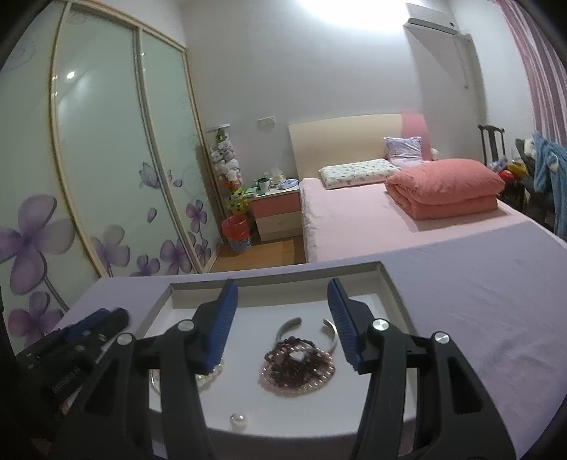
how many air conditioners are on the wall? just one
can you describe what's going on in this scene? a gripper with black fingers is reaching over a white tray with some jewelry in it, set on a pale purple surface. behind it there's a bedroom with a pink bed, a small bedside cabinet and a tall wardrobe decorated with purple flowers. an air conditioner is mounted high on the wall.
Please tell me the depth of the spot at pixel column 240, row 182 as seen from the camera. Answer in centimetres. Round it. 206 centimeters
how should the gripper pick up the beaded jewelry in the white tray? gently, with a light grip
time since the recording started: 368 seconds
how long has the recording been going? it's been going for 368 seconds.
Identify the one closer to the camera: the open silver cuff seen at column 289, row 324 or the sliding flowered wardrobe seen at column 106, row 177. The open silver cuff
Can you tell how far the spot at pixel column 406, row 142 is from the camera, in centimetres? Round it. 174 centimeters
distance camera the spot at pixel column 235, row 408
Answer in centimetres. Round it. 15 centimeters
